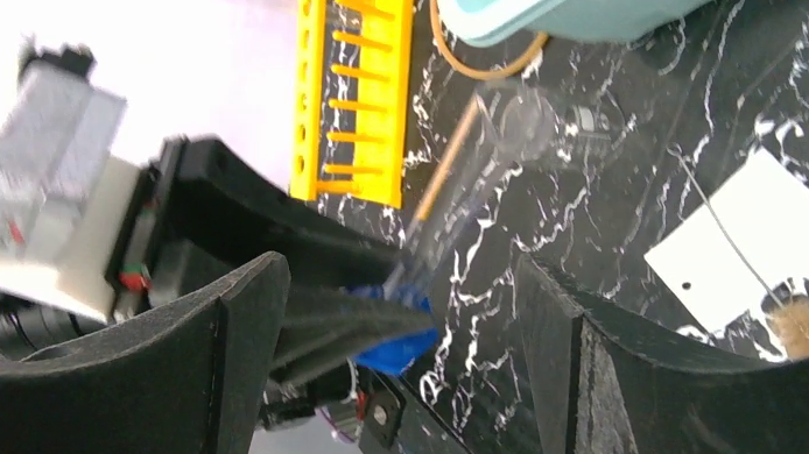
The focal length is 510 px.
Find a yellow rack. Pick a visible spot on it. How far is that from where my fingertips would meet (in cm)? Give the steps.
Where the fingertips would meet: pixel (398, 263), depth ≈ 14.9 cm
Yellow rack: pixel (385, 6), depth ≈ 53.6 cm
Ahead = object depth - fingertip depth = 53.6 - 14.9 = 38.7 cm
Right of the fingertips ≈ -3.5 cm
Down from the fingertips ≈ -22.7 cm
Distance = √(ahead² + right² + down²) = √(38.7² + (-3.5)² + (-22.7)²) = 45.0 cm
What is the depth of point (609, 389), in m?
0.076
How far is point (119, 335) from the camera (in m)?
0.084
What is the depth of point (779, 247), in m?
0.273
